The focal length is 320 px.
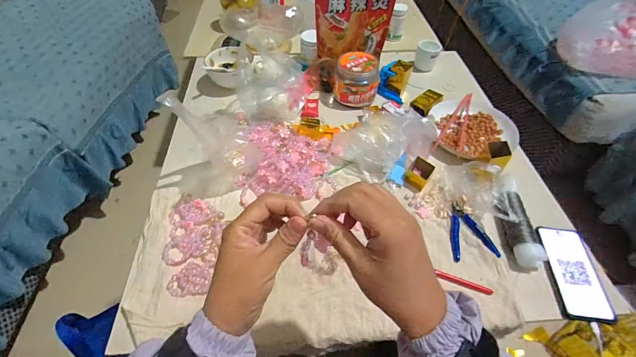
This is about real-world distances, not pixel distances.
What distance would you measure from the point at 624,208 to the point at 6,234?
5.730 ft

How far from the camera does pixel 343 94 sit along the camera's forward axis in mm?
778

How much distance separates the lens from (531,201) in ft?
2.182

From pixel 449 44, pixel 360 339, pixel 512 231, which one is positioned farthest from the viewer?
pixel 449 44

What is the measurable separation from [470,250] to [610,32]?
927 millimetres

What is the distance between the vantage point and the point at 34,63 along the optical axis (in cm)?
101.7

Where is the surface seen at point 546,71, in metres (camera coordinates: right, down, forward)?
(0.785, -0.367, 1.097)

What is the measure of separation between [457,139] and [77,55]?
121.7 centimetres

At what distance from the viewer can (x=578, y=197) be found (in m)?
1.133

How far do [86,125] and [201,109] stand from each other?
0.523 m

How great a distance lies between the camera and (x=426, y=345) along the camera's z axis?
255 mm

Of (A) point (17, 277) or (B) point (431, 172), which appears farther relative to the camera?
(A) point (17, 277)

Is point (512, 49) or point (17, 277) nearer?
point (17, 277)

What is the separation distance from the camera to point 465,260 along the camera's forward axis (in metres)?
0.548

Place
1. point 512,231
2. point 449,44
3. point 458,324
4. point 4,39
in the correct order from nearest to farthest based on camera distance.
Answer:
1. point 458,324
2. point 512,231
3. point 4,39
4. point 449,44

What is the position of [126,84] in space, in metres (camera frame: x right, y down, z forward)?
(-0.777, -0.383, 1.295)

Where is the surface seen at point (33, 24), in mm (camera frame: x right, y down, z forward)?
(-1016, -552, 1140)

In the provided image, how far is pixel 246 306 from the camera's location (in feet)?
0.898

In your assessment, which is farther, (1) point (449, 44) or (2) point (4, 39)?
(1) point (449, 44)

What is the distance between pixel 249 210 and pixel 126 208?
119.3 cm

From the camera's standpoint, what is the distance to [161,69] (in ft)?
5.146

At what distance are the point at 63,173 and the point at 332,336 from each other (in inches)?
37.97

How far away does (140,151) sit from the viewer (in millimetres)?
1360
